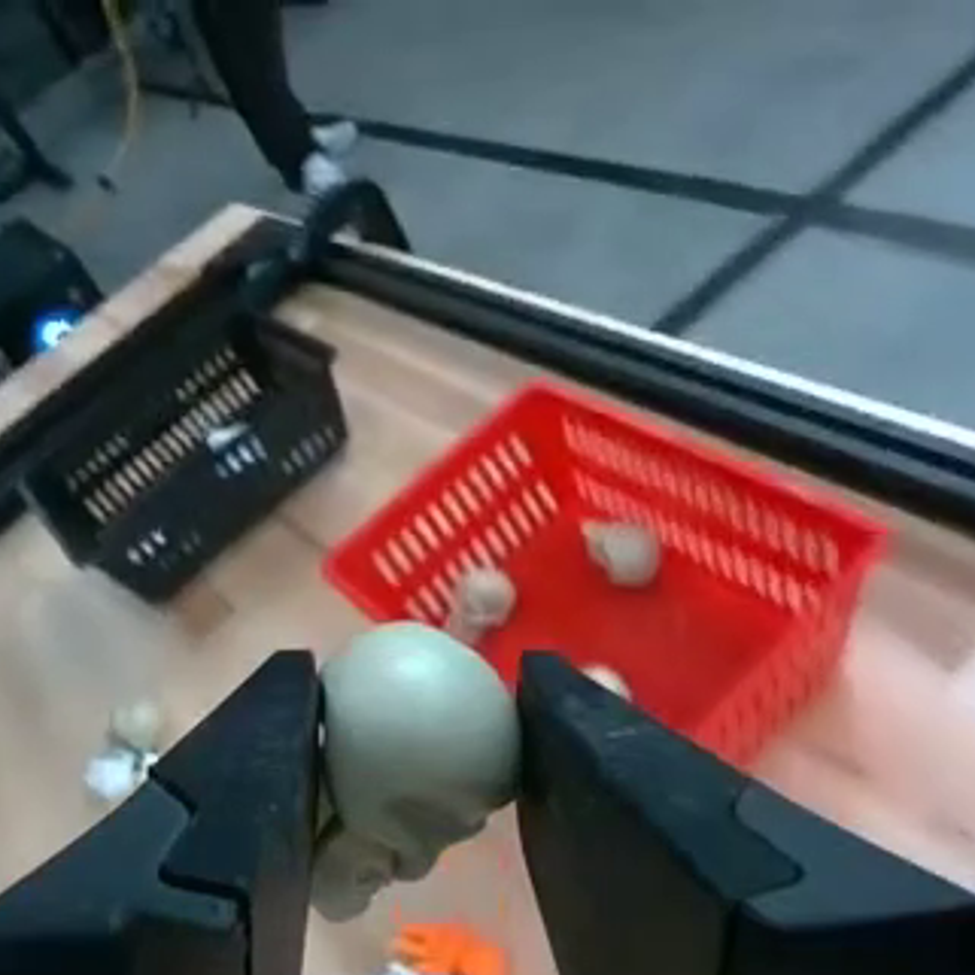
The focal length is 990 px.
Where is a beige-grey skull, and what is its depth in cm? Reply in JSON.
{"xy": [423, 730], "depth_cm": 9.6}
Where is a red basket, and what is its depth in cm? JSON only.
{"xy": [721, 639], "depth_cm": 33.0}
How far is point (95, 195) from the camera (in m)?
3.522
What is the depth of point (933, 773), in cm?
27.6
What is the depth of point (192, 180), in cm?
316.8
